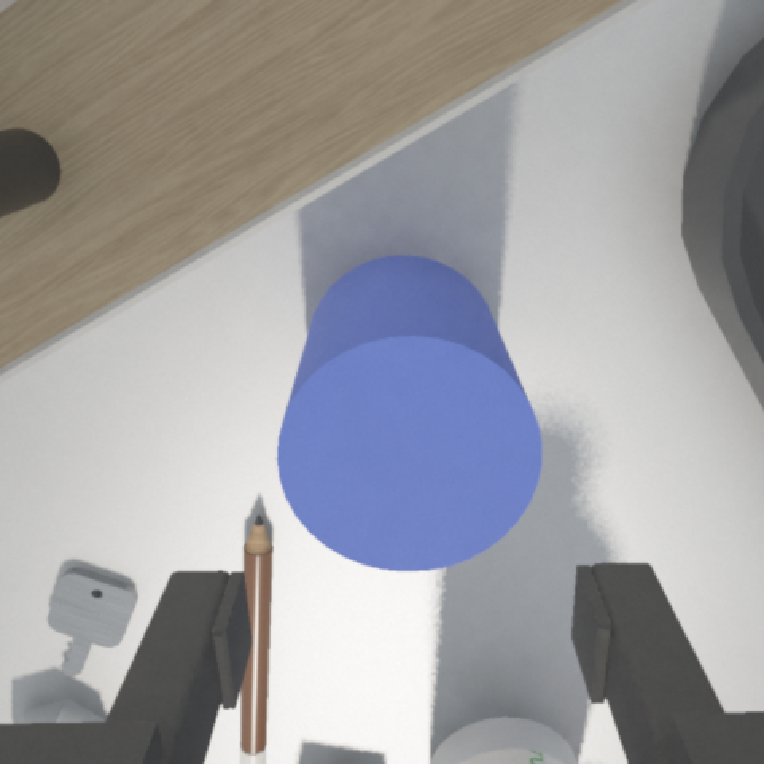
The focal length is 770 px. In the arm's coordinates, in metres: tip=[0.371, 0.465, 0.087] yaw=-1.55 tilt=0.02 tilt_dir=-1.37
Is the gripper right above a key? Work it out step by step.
Key: at (89, 613)
Spot straight below the gripper: (404, 481)
Offset right in the image ~ -0.113 m
Offset up in the image ~ -0.091 m
Image right, in the arm's axes = (cos(yaw), sin(yaw)) = (cos(-1.55), sin(-1.55)) = (0.021, -1.000)
Image up, in the arm's axes = (-sin(yaw), cos(yaw)) = (1.000, 0.021)
Move = offset right * image right + offset up * image up = -0.113 * (0.021, -1.000) + (-0.091) * (1.000, 0.021) = (-0.093, 0.111) m
Target = tip + move = (0.371, 0.465) + (-0.093, 0.111) = (0.278, 0.576) m
Length of the move = sqrt((-0.093)**2 + 0.111**2) = 0.145 m
Lined up (within 0.02 m)? 0.145 >= 0.02, so no
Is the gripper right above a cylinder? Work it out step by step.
Cylinder: at (408, 420)
Spot straight below the gripper: (404, 481)
Offset right in the image ~ 0.000 m
Offset up in the image ~ 0.014 m
Image right, in the arm's axes = (cos(yaw), sin(yaw)) = (cos(-1.55), sin(-1.55)) = (0.021, -1.000)
Image up, in the arm's axes = (-sin(yaw), cos(yaw)) = (1.000, 0.021)
Move = offset right * image right + offset up * image up = 0.000 * (0.021, -1.000) + 0.014 * (1.000, 0.021) = (0.014, 0.000) m
Target = tip + move = (0.371, 0.465) + (0.014, 0.000) = (0.385, 0.465) m
Length of the move = sqrt(0.014**2 + 0.000**2) = 0.014 m
Lined up (within 0.02 m)? 0.014 < 0.02, so yes
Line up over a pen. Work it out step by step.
Pen: at (260, 659)
Spot straight below the gripper: (404, 481)
Offset right in the image ~ -0.053 m
Offset up in the image ~ -0.108 m
Image right, in the arm's axes = (cos(yaw), sin(yaw)) = (cos(-1.55), sin(-1.55)) = (0.021, -1.000)
Image up, in the arm's axes = (-sin(yaw), cos(yaw)) = (1.000, 0.021)
Move = offset right * image right + offset up * image up = -0.053 * (0.021, -1.000) + (-0.108) * (1.000, 0.021) = (-0.109, 0.051) m
Target = tip + move = (0.371, 0.465) + (-0.109, 0.051) = (0.262, 0.516) m
Length of the move = sqrt((-0.109)**2 + 0.051**2) = 0.120 m
Lined up before moving (within 0.02 m)? 0.120 >= 0.02, so no
